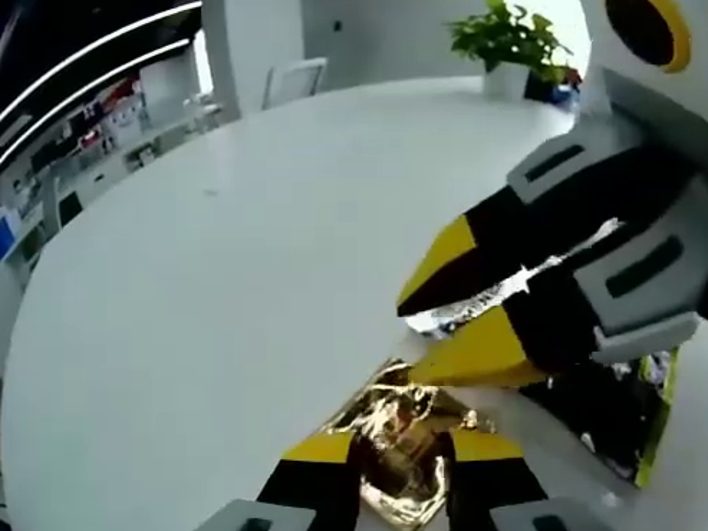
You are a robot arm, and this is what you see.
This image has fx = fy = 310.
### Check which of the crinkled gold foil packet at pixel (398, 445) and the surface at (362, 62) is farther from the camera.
surface at (362, 62)

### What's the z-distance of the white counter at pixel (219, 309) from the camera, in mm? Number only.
200

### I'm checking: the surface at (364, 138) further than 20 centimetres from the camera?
yes

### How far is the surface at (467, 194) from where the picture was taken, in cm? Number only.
28

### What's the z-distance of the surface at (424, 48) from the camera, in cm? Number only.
208

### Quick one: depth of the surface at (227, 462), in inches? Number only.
5

